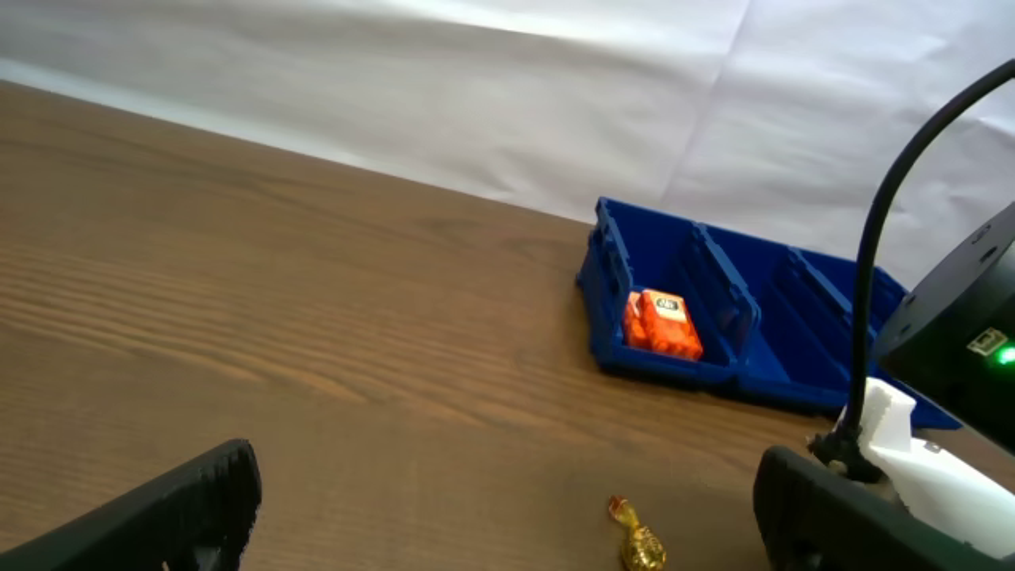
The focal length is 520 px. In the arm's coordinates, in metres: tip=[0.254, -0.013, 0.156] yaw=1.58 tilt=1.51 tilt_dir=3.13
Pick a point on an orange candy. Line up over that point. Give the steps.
Orange candy: pixel (665, 322)
Where the gripper would land: below the image
Offset right in the image ≈ 0.142 m
Offset up in the image ≈ 0.261 m
Image right, in the arm's axes = (cos(yaw), sin(yaw)) = (cos(1.58), sin(1.58)) = (-0.009, 1.000)
Image up, in the arm's axes = (-sin(yaw), cos(yaw)) = (-1.000, -0.009)
Move = offset right × image right + offset up × image up = 0.142 × (-0.009, 1.000) + 0.261 × (-1.000, -0.009) = (-0.262, 0.140) m
Target = tip + move = (0.254, -0.013) + (-0.262, 0.140) = (-0.008, 0.127) m
Length of the move = √((-0.262)² + 0.140²) = 0.297 m
Lined up before the move (within 0.02 m)? 0.297 ≥ 0.02, so no
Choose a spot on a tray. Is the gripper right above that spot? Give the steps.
Tray: pixel (746, 340)
Where the gripper would land: below the image
Offset right in the image ≈ 0.196 m
Offset up in the image ≈ 0.246 m
Image right, in the arm's axes = (cos(yaw), sin(yaw)) = (cos(1.58), sin(1.58)) = (-0.009, 1.000)
Image up, in the arm's axes = (-sin(yaw), cos(yaw)) = (-1.000, -0.009)
Move = offset right × image right + offset up × image up = 0.196 × (-0.009, 1.000) + 0.246 × (-1.000, -0.009) = (-0.248, 0.194) m
Target = tip + move = (0.254, -0.013) + (-0.248, 0.194) = (0.006, 0.181) m
Length of the move = √((-0.248)² + 0.194²) = 0.315 m
Lined up (within 0.02 m)? 0.315 ≥ 0.02, so no
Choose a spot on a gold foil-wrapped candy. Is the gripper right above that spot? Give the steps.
Gold foil-wrapped candy: pixel (638, 541)
Where the gripper would land: below the image
Offset right in the image ≈ 0.109 m
Offset up in the image ≈ 0.101 m
Image right, in the arm's axes = (cos(yaw), sin(yaw)) = (cos(1.58), sin(1.58)) = (-0.009, 1.000)
Image up, in the arm's axes = (-sin(yaw), cos(yaw)) = (-1.000, -0.009)
Move = offset right × image right + offset up × image up = 0.109 × (-0.009, 1.000) + 0.101 × (-1.000, -0.009) = (-0.102, 0.108) m
Target = tip + move = (0.254, -0.013) + (-0.102, 0.108) = (0.152, 0.095) m
Length of the move = √((-0.102)² + 0.108²) = 0.149 m
Lined up (within 0.02 m)? 0.149 ≥ 0.02, so no
